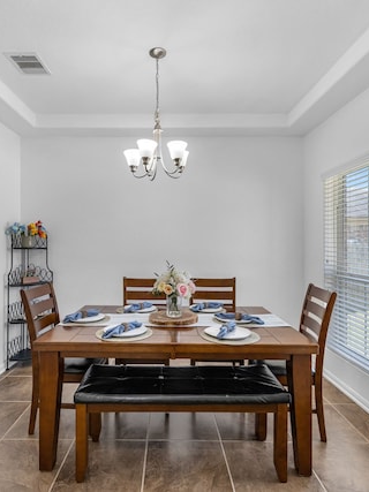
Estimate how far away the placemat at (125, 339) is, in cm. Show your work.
Endpoints: (95, 336), (152, 334)
Real size ≈ 30.0 cm
Apparent size = √((152 − 95)² + (336 − 334)²) = 57 px
Focal length ≈ 360 px
Distance from the camera = focal length × real size ÷ apparent size = 360 × 30.0 ÷ 57 = 189.5 cm
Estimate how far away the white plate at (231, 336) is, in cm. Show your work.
Endpoints: (203, 332), (252, 333)
Real size ≈ 26.6 cm
Apparent size = √((252 − 203)² + (333 − 332)²) = 49 px
Distance from the camera = focal length × real size ÷ apparent size = 360 × 26.6 ÷ 49 = 195.4 cm
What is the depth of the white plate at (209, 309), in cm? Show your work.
Endpoints: (190, 308), (224, 309)
Real size ≈ 25.2 cm
Apparent size = √((224 − 190)² + (309 − 308)²) = 34 px
Distance from the camera = focal length × real size ÷ apparent size = 360 × 25.2 ÷ 34 = 266.8 cm
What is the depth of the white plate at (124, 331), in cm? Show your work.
Endpoints: (102, 331), (147, 328)
Real size ≈ 24.8 cm
Apparent size = √((147 − 102)² + (331 − 328)²) = 45 px
Distance from the camera = focal length × real size ÷ apparent size = 360 × 24.8 ÷ 45 = 198.4 cm
